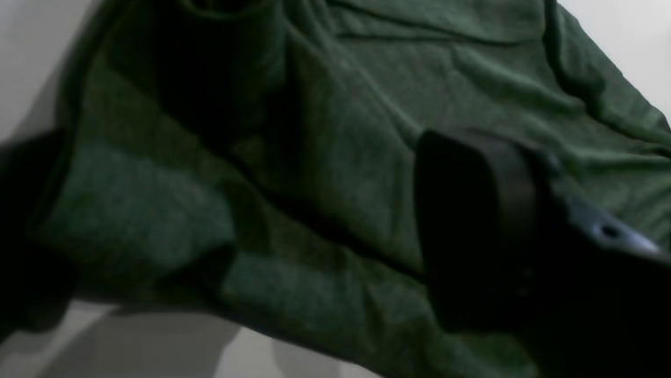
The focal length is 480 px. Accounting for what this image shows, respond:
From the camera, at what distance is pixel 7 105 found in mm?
101

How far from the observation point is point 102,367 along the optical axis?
110 millimetres

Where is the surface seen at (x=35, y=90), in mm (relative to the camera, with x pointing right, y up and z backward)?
(-70, 23, -104)

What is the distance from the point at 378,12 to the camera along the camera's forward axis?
0.654 feet

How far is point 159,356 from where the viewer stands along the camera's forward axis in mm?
119

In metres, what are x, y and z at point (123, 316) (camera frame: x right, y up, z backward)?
(-0.052, -0.031, -0.112)

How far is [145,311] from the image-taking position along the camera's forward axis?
11.3cm

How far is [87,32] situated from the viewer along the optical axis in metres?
0.11

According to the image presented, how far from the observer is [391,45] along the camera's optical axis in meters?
0.20

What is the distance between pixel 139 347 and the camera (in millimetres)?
116

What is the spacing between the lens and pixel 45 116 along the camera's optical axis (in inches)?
3.90

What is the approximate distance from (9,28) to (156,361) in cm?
8.9

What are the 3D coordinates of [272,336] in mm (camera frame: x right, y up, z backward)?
(-18, -40, -131)
